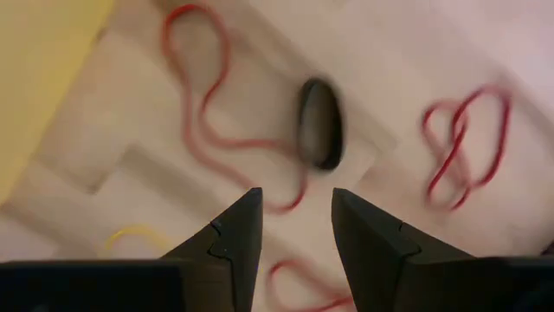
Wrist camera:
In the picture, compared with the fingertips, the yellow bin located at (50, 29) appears higher.
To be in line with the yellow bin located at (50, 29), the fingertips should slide 5.2 inches to the left.
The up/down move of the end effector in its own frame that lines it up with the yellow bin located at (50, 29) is 2.6 inches up.
